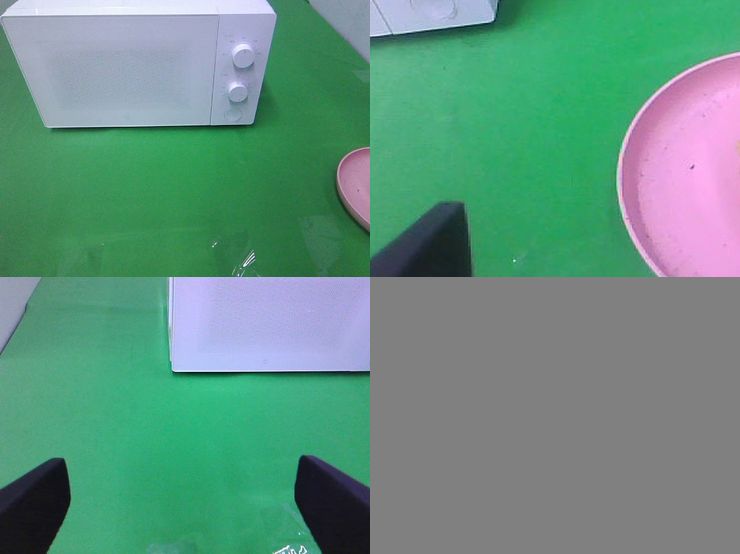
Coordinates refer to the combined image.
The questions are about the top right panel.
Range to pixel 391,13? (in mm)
I'd say 526 mm.
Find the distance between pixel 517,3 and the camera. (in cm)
About 56.6 cm.
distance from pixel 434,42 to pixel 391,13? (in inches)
I get 1.8 in.
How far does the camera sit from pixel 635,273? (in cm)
Estimated at 38.4 cm.
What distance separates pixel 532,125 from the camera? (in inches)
Estimated at 18.6 in.
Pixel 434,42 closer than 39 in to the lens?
yes
